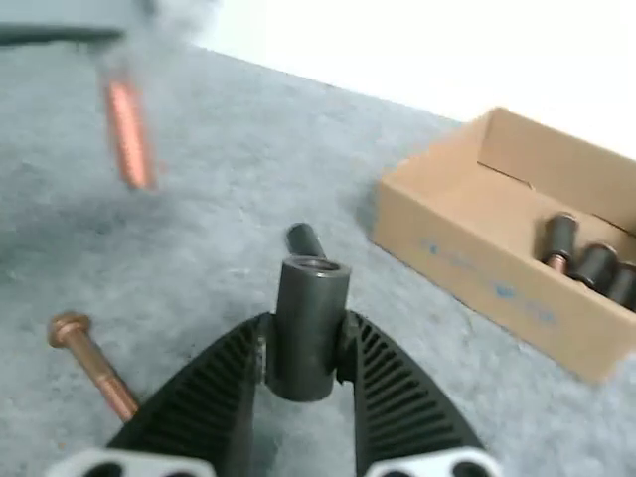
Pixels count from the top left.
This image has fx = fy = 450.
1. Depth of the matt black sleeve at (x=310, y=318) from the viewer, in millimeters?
approximately 115 mm
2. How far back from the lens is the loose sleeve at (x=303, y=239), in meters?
approximately 0.278 m
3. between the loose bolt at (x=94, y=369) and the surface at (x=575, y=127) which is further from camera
the surface at (x=575, y=127)
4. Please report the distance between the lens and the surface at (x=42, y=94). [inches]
approximately 16.6 in
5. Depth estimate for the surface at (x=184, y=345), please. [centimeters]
approximately 23.3 cm
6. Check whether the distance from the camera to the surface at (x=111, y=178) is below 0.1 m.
no
